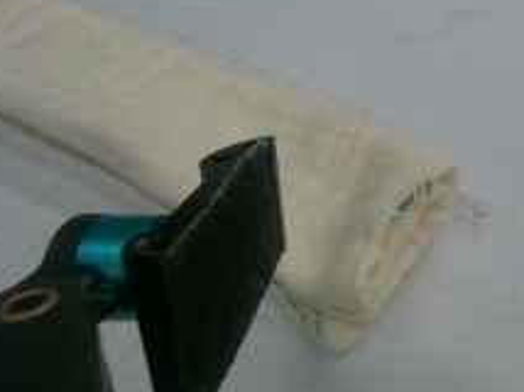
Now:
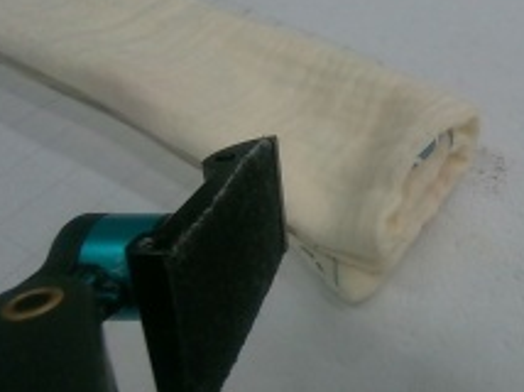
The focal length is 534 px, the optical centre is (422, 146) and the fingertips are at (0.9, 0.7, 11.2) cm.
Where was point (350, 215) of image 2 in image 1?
[333, 267]
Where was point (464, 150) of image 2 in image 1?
[442, 200]
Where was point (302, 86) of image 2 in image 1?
[287, 139]
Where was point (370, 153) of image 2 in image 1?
[353, 205]
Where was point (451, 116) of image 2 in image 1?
[430, 168]
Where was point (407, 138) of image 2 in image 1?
[387, 191]
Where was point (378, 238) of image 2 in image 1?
[359, 290]
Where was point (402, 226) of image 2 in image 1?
[383, 277]
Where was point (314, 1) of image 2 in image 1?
[300, 50]
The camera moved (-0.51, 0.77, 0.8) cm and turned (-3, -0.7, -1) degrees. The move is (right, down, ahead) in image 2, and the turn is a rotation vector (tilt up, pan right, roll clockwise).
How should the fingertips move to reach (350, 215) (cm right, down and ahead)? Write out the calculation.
Same point in image 1: (333, 267)
Lens distortion: small
Without the rotation = (333, 267) rotated by (3, 0.7, 1) degrees = (339, 236)
Disparity in y = 236 - 215 = 21 px
Pixels from centre = 236 - 146 = 90 px
Depth = (focal length * move down - pixels from centre * move ahead) / disparity = (534 * 0.77 - 90 * 0.8) / 21 = (411.18 - 72) / 21 = 339.18 / 21 = 16.2 cm
Right of the camera = (x - centre x) * depth / focal length = (350 - 422) * 16.2 / 534 = -2.2 cm
Down from the camera = (y - centre y) * depth / focal length = (215 - 146) * 16.2 / 534 = 2.1 cm
Offset = (right, down, depth) - fingertips = (-2.2, 2.1, 16.2) - (0.9, 0.7, 11.2) = (-3.1, 1.4, 5.0) cm
Between the fingers? no
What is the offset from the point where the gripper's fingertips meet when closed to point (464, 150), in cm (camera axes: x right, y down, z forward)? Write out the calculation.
Same point in image 1: (442, 200)
Lens distortion: small
Without the rotation = (442, 200) rotated by (3, 0.7, 1) degrees = (448, 172)
Disparity in y = 172 - 150 = 22 px
Pixels from centre = 172 - 146 = 26 px
Depth = (focal length * move down - pixels from centre * move ahead) / disparity = (534 * 0.77 - 26 * 0.8) / 22 = (411.18 - 20.8) / 22 = 390.38 / 22 = 17.7 cm
Right of the camera = (x - centre x) * depth / focal length = (464 - 422) * 17.7 / 534 = 1.4 cm
Down from the camera = (y - centre y) * depth / focal length = (150 - 146) * 17.7 / 534 = 0.1 cm
Offset = (right, down, depth) - fingertips = (1.4, 0.1, 17.7) - (0.9, 0.7, 11.2) = (0.5, -0.6, 6.5) cm
Between the fingers? no
